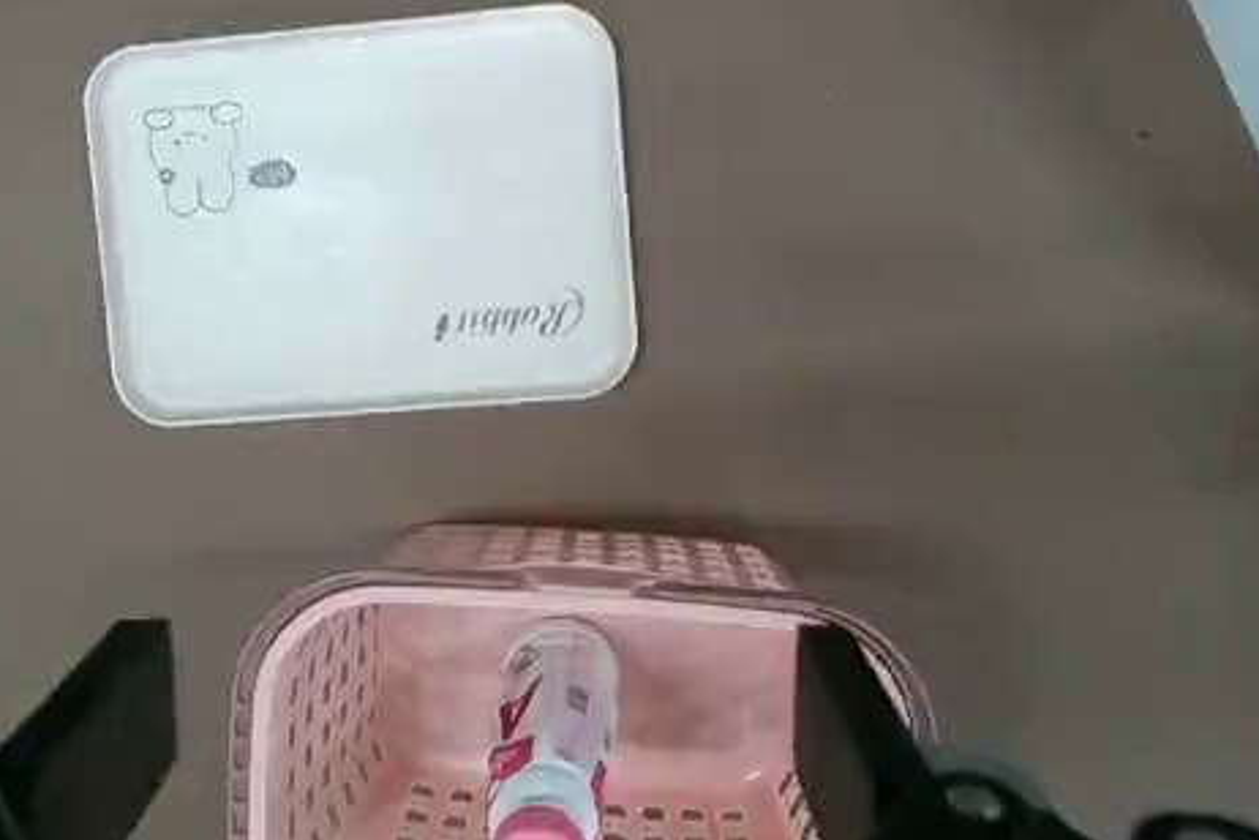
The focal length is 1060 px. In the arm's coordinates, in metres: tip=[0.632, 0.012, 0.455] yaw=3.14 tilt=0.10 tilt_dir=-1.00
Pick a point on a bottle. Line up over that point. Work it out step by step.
Bottle: pixel (557, 696)
Going straight down, the gripper lands at: (591, 351)
Offset right in the picture ≈ -0.014 m
Offset up in the picture ≈ -0.158 m
Picture right, in the arm's axes = (cos(yaw), sin(yaw)) = (cos(3.14), sin(3.14)) = (-1.000, 0.002)
Picture up, in the arm's axes = (-sin(yaw), cos(yaw)) = (-0.002, -1.000)
Move = offset right × picture right + offset up × picture up = -0.014 × (-1.000, 0.002) + (-0.158) × (-0.002, -1.000) = (0.014, 0.158) m
New position = tip + move = (0.632, 0.012) + (0.014, 0.158) = (0.646, 0.170) m
Length of the move = √(0.014² + 0.158²) = 0.159 m
Lined up to begin with (within 0.02 m)? 0.159 ≥ 0.02, so no
